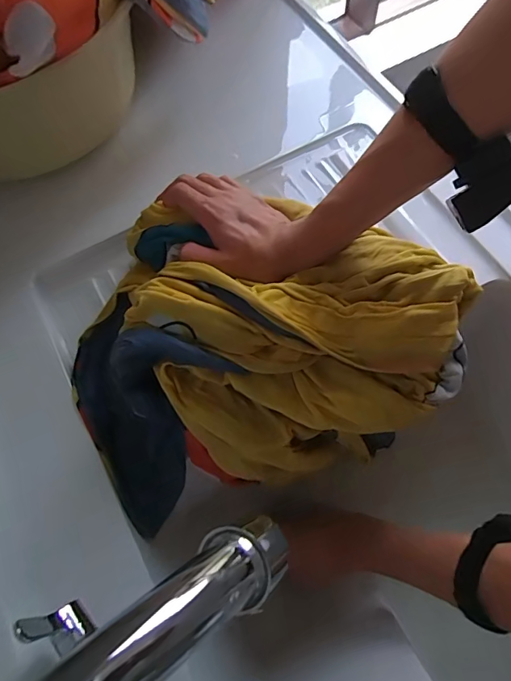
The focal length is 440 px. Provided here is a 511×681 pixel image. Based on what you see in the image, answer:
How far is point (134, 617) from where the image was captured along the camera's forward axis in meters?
0.10

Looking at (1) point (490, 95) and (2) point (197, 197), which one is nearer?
(1) point (490, 95)

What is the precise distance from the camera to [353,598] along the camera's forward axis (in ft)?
1.60

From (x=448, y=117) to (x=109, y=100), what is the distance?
41.5 centimetres

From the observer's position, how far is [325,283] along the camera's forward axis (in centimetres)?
37.3

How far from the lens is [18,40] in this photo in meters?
0.36

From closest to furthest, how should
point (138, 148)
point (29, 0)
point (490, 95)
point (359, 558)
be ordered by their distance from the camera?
point (490, 95) → point (29, 0) → point (359, 558) → point (138, 148)

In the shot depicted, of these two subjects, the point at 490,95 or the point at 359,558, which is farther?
the point at 359,558

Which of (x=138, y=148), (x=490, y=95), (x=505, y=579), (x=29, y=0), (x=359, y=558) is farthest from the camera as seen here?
(x=138, y=148)

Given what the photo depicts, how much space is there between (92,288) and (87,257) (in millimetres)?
35

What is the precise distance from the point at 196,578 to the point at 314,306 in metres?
0.27

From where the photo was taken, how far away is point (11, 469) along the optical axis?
439 mm

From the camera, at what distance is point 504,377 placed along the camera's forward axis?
0.65 m

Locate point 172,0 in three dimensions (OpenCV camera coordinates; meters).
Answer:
(-0.084, -0.343, 0.443)

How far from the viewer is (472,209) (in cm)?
30.8

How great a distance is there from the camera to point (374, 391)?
371 mm

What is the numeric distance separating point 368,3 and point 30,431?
1288mm

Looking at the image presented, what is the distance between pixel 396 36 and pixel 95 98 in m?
0.96

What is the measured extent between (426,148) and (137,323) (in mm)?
253

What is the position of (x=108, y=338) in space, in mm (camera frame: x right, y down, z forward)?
(-144, -2, 431)

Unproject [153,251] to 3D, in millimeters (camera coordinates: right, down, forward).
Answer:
(-94, -82, 402)

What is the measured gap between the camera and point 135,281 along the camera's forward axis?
41.6 cm
